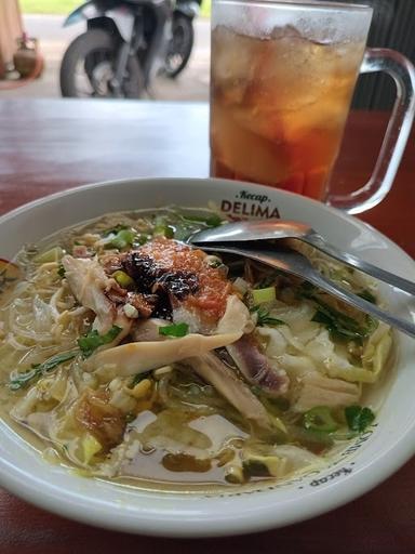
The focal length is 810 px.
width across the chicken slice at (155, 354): 0.012 m
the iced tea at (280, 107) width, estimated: 0.080 m
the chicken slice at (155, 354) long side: 0.071 m
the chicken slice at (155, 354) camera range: 0.366 m
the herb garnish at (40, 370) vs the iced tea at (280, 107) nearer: the herb garnish
